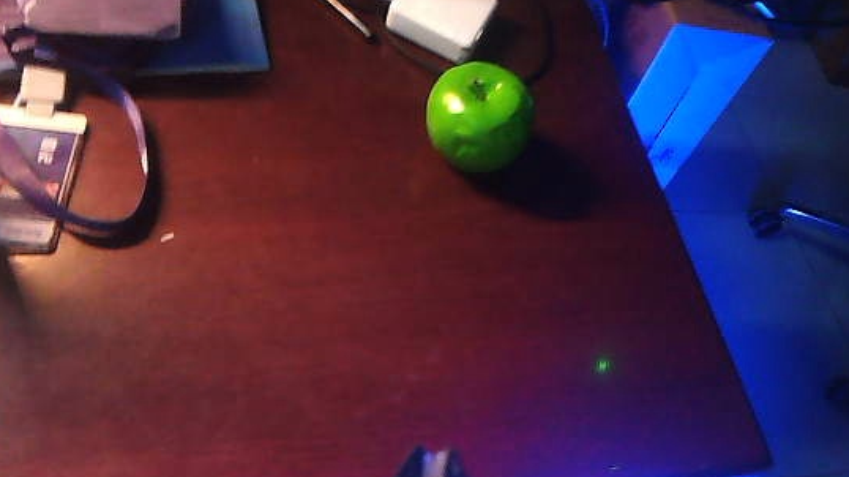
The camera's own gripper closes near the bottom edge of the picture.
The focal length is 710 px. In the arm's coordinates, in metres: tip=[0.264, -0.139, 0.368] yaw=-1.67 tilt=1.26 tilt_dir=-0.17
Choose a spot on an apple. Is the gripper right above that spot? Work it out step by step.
Apple: at (480, 108)
Where the gripper would land: below the image
Offset right in the image ≈ 0.043 m
Offset up in the image ≈ 0.347 m
Image right, in the arm's axes = (cos(yaw), sin(yaw)) = (cos(-1.67), sin(-1.67)) = (-0.099, -0.995)
Image up, in the arm's axes = (-sin(yaw), cos(yaw)) = (0.995, -0.099)
Move = offset right × image right + offset up × image up = 0.043 × (-0.099, -0.995) + 0.347 × (0.995, -0.099) = (0.341, -0.077) m
New position = tip + move = (0.264, -0.139) + (0.341, -0.077) = (0.605, -0.216) m
Length of the move = √(0.341² + (-0.077)²) = 0.350 m
Lined up (within 0.02 m)? 0.350 ≥ 0.02, so no
